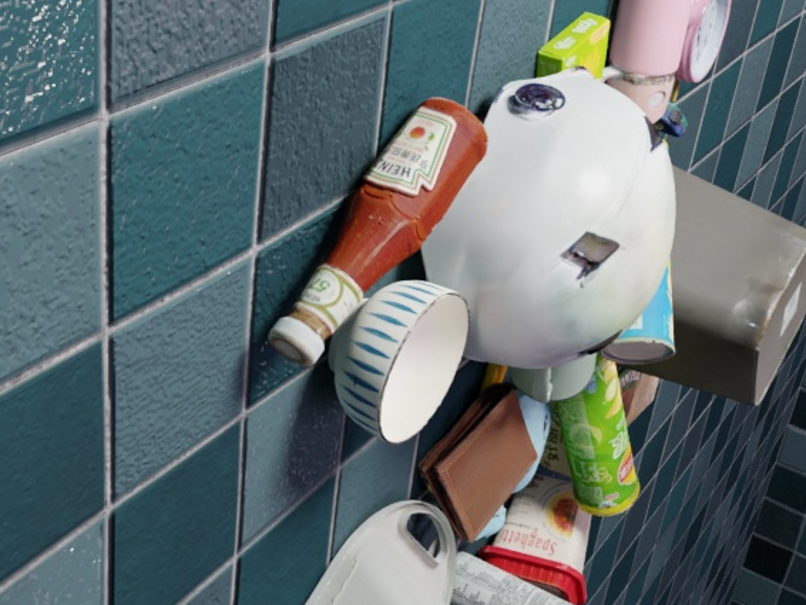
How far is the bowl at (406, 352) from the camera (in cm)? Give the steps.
Edge pixels: (397, 281), (397, 443)
Real size across the line of sight ≈ 11.6 cm
Size in the image = 443 - 281 = 162 px
Focal length ≈ 1310 px
Depth = focal length * real size / size in the image = 1310 * 11.6 / 162 = 93.8 cm
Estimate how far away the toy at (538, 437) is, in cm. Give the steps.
Edge pixels: (530, 397), (487, 538)
Real size across the line of sight ≈ 14.8 cm
Size in the image = sqrt((530 - 487)^2 + (538 - 397)^2) = 147 px
Depth = focal length * real size / size in the image = 1310 * 14.8 / 147 = 131.9 cm
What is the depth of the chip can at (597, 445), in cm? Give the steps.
Edge pixels: (597, 359), (626, 511)
Real size across the line of sight ≈ 15.8 cm
Size in the image = sqrt((626 - 597)^2 + (511 - 359)^2) = 155 px
Depth = focal length * real size / size in the image = 1310 * 15.8 / 155 = 133.5 cm
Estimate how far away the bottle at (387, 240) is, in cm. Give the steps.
Edge pixels: (465, 108), (289, 360)
Real size across the line of sight ≈ 20.1 cm
Size in the image = sqrt((465 - 289)^2 + (360 - 108)^2) = 307 px
Depth = focal length * real size / size in the image = 1310 * 20.1 / 307 = 85.8 cm
